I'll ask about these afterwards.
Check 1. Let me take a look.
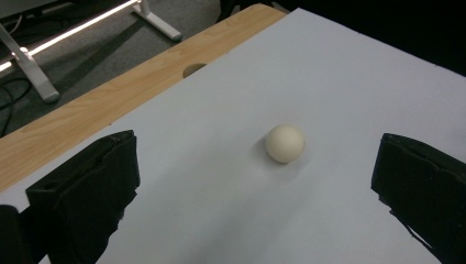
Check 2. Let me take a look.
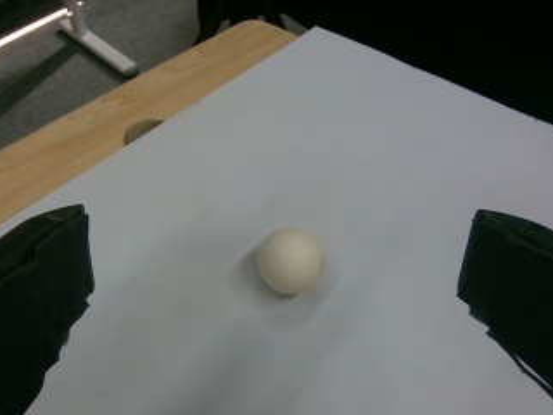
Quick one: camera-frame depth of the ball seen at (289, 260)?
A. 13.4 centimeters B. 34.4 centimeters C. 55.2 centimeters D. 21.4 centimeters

D

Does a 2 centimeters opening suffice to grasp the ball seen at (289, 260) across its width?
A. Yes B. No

B

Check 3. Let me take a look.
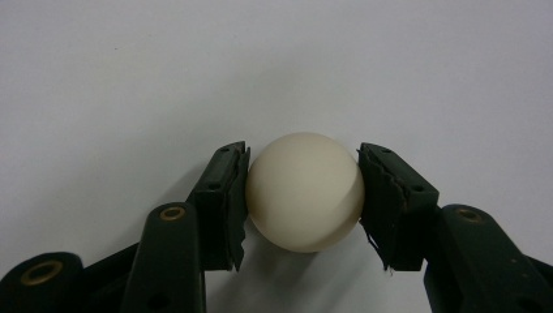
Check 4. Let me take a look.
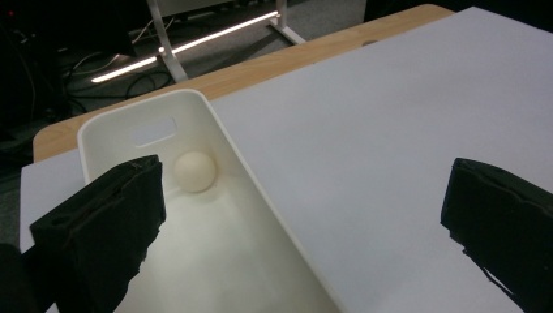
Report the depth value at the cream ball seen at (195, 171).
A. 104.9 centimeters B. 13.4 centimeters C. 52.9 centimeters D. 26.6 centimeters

D

